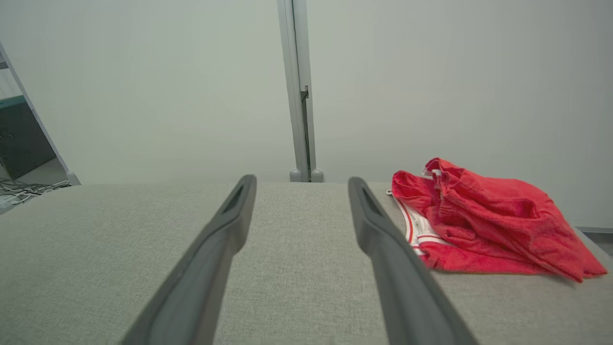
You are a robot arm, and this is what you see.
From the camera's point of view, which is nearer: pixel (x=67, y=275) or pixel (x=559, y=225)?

pixel (x=559, y=225)

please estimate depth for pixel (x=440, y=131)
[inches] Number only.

25

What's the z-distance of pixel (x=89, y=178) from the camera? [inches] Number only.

38

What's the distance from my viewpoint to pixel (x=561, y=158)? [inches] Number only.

24

